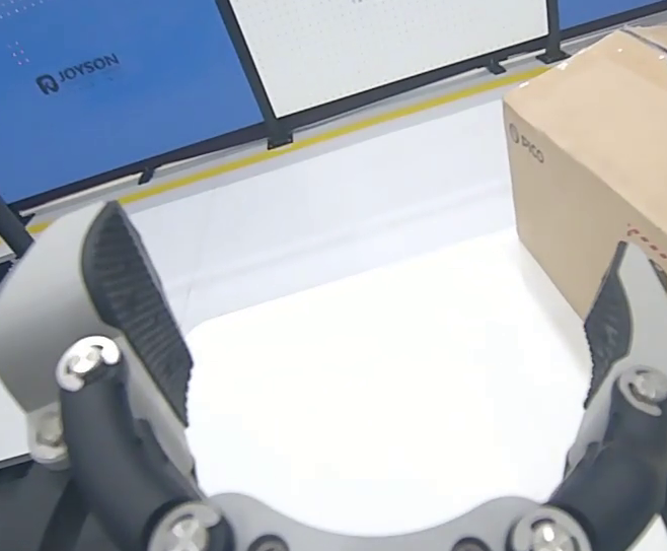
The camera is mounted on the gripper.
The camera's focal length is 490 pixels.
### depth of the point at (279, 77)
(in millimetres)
About 2306 mm

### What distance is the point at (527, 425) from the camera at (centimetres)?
About 36.8 cm

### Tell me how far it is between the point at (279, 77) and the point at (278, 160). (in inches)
About 16.3 in

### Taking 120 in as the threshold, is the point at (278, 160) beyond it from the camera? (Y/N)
N

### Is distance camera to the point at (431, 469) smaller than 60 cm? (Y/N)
Y

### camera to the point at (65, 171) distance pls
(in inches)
About 97.7 in

